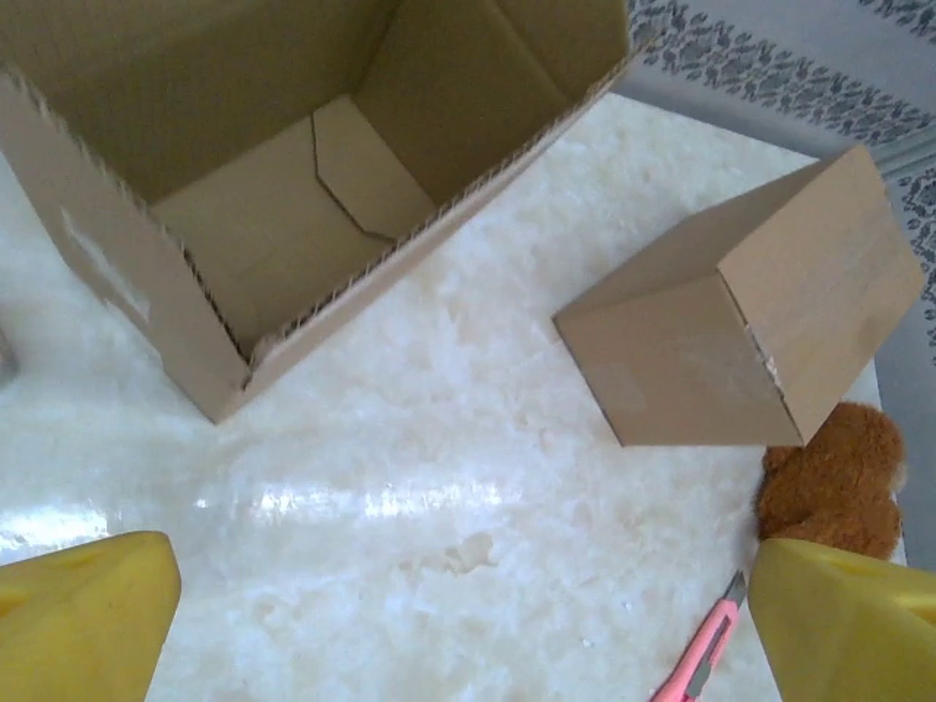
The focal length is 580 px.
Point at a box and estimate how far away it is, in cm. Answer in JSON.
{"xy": [733, 332], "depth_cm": 36.2}
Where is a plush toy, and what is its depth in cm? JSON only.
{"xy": [827, 490], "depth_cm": 52.8}
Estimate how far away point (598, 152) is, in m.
0.555
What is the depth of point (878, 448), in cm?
54.4
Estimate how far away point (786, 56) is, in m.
0.557
